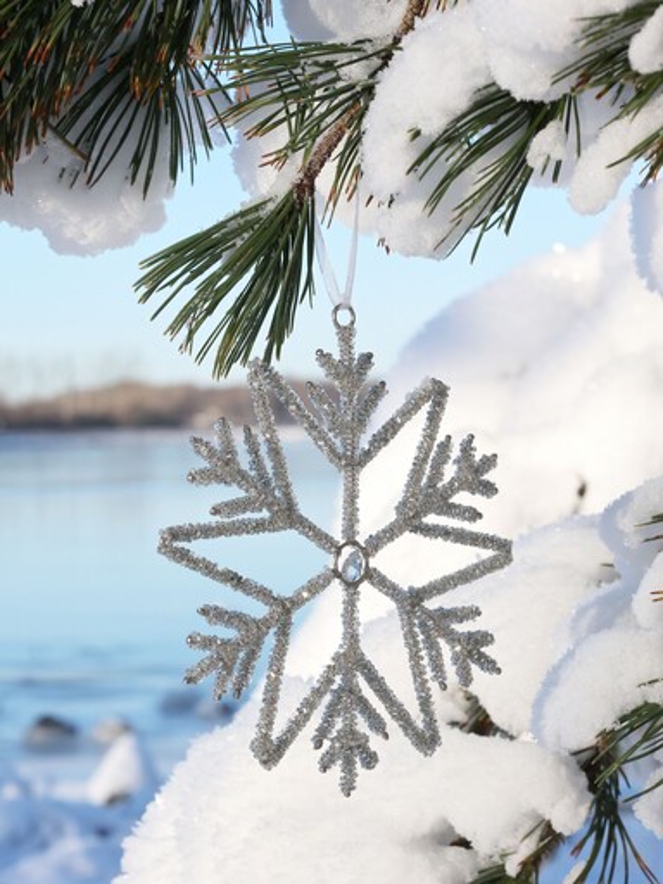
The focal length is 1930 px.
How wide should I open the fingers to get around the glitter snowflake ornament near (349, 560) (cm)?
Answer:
8.9 cm
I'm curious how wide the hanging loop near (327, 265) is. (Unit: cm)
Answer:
1.0 cm
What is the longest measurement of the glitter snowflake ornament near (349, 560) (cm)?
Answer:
12.7 cm
